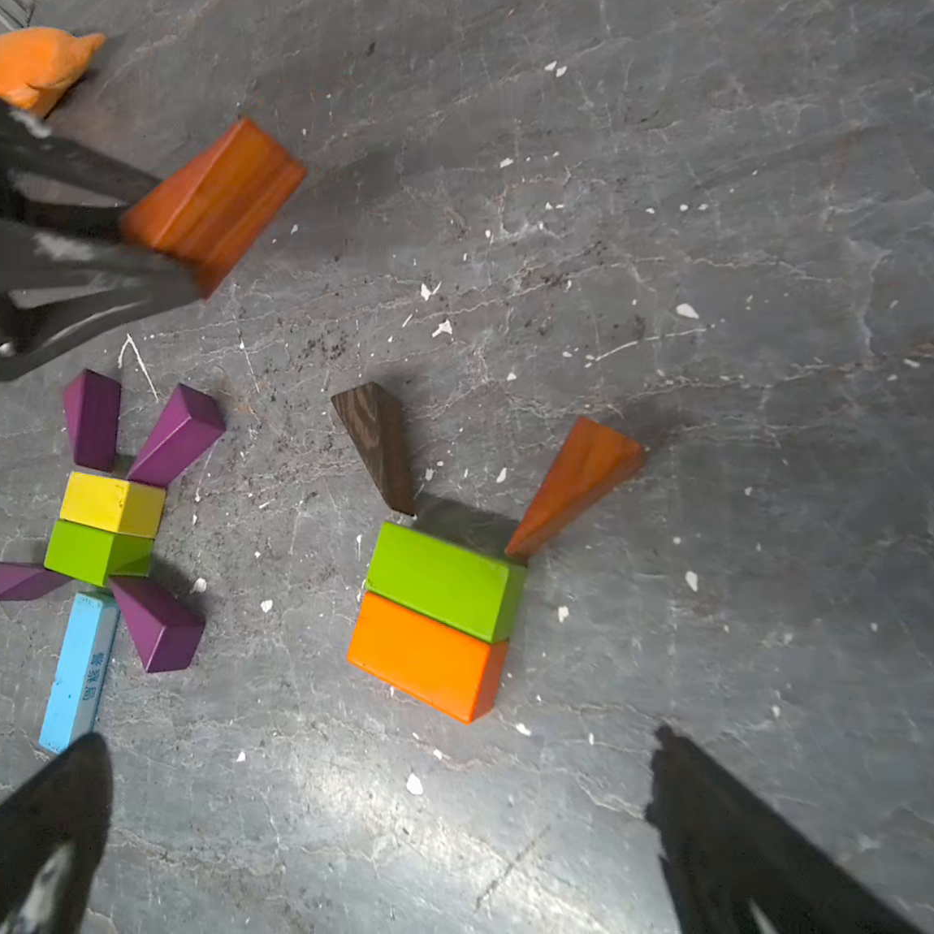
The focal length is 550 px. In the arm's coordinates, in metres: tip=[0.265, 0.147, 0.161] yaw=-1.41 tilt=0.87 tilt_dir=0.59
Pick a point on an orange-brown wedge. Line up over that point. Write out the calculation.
Orange-brown wedge: pixel (573, 487)
Where the gripper would land: (556, 687)
Error right in the picture ≈ 0.018 m
Error up in the picture ≈ 0.070 m
Picture right, in the arm's axes = (cos(yaw), sin(yaw)) = (cos(-1.41), sin(-1.41)) = (0.160, -0.987)
Picture up, in the arm's axes = (-sin(yaw), cos(yaw)) = (0.987, 0.160)
Move = error right × picture right + error up × picture up = 0.018 × (0.160, -0.987) + 0.070 × (0.987, 0.160) = (0.072, -0.007) m
Target = tip + move = (0.265, 0.147) + (0.072, -0.007) = (0.337, 0.140) m
Distance to move = √(0.072² + (-0.007)²) = 0.072 m
Lined up to begin with (within 0.02 m)? 0.072 ≥ 0.02, so no
